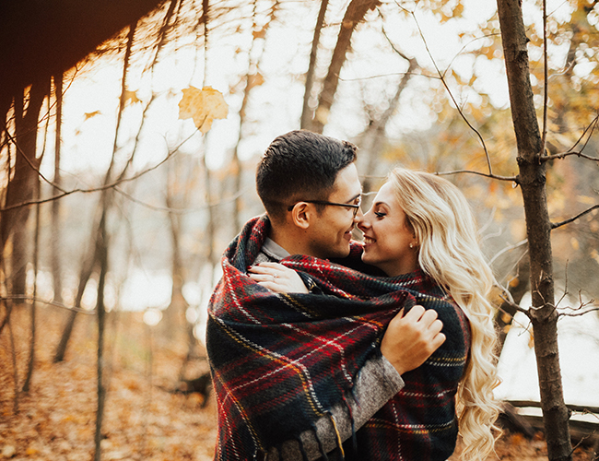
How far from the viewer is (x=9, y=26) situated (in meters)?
1.33

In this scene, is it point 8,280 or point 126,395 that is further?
point 126,395

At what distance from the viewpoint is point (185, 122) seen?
10.7ft

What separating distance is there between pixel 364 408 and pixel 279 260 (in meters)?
0.67

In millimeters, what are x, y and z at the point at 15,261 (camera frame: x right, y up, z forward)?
(-1786, -194, 2439)

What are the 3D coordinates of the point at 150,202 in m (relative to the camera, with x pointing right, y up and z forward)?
(-2.53, 0.48, 6.59)

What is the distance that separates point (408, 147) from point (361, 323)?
3521 mm

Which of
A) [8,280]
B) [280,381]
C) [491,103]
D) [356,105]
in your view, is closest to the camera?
[280,381]

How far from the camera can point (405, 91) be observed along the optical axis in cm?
403

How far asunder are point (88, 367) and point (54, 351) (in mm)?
424

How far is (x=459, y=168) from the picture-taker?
13.9ft

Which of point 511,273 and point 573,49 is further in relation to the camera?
point 511,273

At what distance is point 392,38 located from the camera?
2.63 meters

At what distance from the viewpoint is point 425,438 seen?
1385mm

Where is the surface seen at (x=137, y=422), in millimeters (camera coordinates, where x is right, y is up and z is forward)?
(-1791, -2128, 4301)

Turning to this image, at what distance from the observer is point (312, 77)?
321 cm

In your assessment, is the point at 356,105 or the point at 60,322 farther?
the point at 60,322

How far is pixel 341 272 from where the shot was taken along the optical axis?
151 centimetres

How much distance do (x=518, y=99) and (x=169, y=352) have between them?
6.24 m

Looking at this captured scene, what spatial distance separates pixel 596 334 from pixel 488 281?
2.92m

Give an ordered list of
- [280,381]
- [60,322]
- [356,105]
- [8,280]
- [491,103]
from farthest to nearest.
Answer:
[60,322], [356,105], [491,103], [8,280], [280,381]

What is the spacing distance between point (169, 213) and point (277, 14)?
3.68 metres

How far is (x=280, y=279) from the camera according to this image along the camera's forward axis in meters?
1.44
